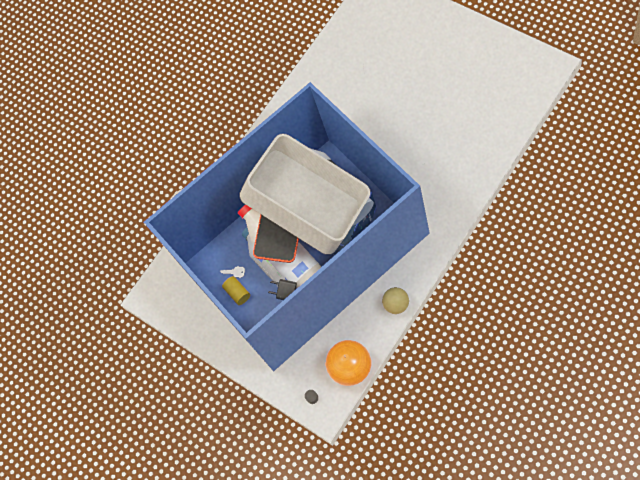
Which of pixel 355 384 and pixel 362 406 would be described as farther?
pixel 362 406

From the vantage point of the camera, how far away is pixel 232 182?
1.97 m

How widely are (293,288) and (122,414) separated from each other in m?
1.15

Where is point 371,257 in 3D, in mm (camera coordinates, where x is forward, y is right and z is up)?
(1884, 93, -32)

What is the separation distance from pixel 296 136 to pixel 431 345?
956 millimetres

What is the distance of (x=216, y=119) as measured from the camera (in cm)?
314.3

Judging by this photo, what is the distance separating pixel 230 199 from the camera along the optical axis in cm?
201.1

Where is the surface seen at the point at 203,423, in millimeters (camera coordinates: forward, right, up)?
(2794, -313, -493)

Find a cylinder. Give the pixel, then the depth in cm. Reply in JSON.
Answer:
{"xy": [236, 290], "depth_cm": 199.1}

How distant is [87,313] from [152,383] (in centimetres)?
29.8

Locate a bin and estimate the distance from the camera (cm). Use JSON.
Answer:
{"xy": [305, 194], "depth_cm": 186.0}

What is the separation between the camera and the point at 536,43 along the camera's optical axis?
211.9 cm

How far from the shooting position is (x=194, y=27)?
328.4 centimetres

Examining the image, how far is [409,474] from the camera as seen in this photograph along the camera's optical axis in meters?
2.65

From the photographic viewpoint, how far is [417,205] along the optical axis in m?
1.86

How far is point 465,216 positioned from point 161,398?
3.935 feet

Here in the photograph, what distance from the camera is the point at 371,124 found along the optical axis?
2115 mm

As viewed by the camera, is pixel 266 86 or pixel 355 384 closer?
pixel 355 384

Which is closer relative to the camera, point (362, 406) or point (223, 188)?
point (223, 188)
